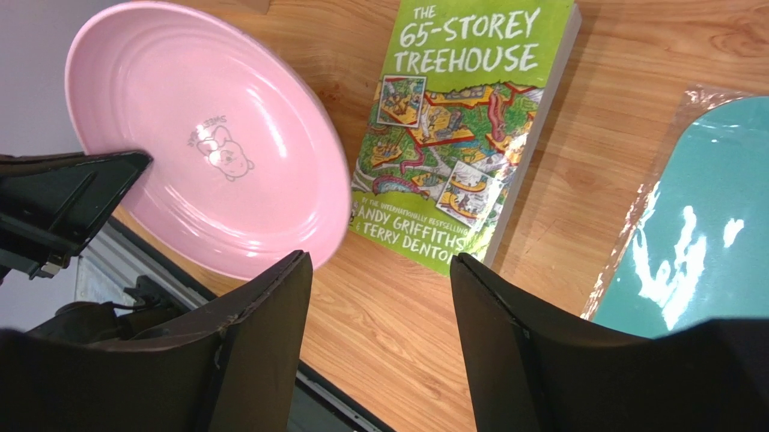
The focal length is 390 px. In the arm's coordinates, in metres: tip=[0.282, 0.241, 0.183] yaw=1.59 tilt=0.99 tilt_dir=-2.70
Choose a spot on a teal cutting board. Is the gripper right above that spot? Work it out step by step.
Teal cutting board: pixel (693, 275)
Where the gripper would land: (487, 235)
Gap right in the image ≈ 0.117 m
Gap up in the image ≈ -0.021 m
Image right, in the arm's axes = (cos(yaw), sin(yaw)) = (cos(1.59), sin(1.59)) = (-0.019, 1.000)
Image up, in the arm's axes = (-sin(yaw), cos(yaw)) = (-1.000, -0.019)
Move = gap right × image right + gap up × image up = 0.117 × (-0.019, 1.000) + (-0.021) × (-1.000, -0.019) = (0.019, 0.117) m
New position = tip + move = (0.282, 0.241) + (0.019, 0.117) = (0.301, 0.358) m
Length of the move = √(0.019² + 0.117²) = 0.119 m
Lined up (within 0.02 m)? 0.119 ≥ 0.02, so no
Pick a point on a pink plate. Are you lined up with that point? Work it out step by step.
Pink plate: pixel (182, 92)
Where the gripper would land: (487, 235)
Gap right in the image ≈ -0.164 m
Gap up in the image ≈ 0.097 m
Image right, in the arm's axes = (cos(yaw), sin(yaw)) = (cos(1.59), sin(1.59)) = (-0.019, 1.000)
Image up, in the arm's axes = (-sin(yaw), cos(yaw)) = (-1.000, -0.019)
Move = gap right × image right + gap up × image up = -0.164 × (-0.019, 1.000) + 0.097 × (-1.000, -0.019) = (-0.094, -0.166) m
New position = tip + move = (0.282, 0.241) + (-0.094, -0.166) = (0.188, 0.075) m
Length of the move = √((-0.094)² + (-0.166)²) = 0.191 m
Lined up (within 0.02 m)? 0.191 ≥ 0.02, so no
